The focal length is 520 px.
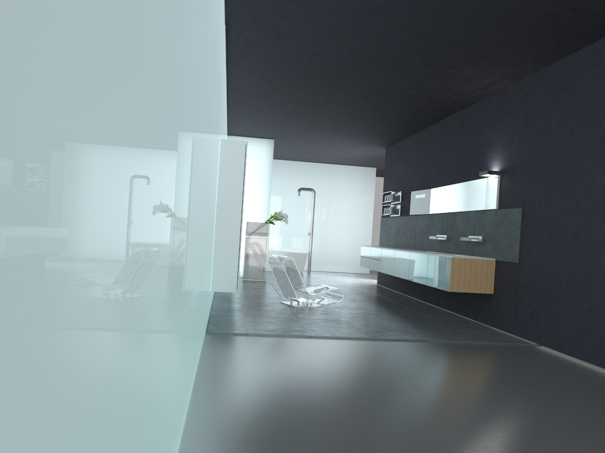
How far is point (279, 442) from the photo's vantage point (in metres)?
3.24

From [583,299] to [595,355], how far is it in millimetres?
648

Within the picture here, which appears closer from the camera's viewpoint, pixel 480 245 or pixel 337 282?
pixel 480 245

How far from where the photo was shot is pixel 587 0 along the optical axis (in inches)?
205

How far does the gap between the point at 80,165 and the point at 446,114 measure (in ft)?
33.8

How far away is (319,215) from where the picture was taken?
59.8 feet

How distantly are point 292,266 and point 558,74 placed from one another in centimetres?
498

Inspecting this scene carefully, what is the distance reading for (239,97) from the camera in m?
9.95

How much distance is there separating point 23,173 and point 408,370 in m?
5.11

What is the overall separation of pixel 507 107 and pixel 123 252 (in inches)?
324

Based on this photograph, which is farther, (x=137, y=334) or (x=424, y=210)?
(x=424, y=210)

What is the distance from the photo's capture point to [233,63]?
795 cm

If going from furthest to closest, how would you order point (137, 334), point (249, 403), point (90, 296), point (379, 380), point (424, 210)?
point (424, 210) > point (379, 380) > point (249, 403) > point (137, 334) > point (90, 296)

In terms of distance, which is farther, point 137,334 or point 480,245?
point 480,245

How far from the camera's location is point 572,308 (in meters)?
6.34

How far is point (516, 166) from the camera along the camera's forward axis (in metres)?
7.82

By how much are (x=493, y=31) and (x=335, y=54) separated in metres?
2.09

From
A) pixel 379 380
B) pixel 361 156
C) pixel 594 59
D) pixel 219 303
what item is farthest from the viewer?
pixel 361 156

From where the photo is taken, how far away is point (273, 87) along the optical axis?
29.9ft

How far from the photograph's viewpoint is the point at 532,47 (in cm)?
653

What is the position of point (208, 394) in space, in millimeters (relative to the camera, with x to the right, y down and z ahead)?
(-734, 1221, 4082)

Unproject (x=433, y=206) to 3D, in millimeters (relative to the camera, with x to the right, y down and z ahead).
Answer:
(2699, -656, 10805)

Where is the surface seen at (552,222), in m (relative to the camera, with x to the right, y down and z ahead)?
(3.27, -0.21, 6.85)
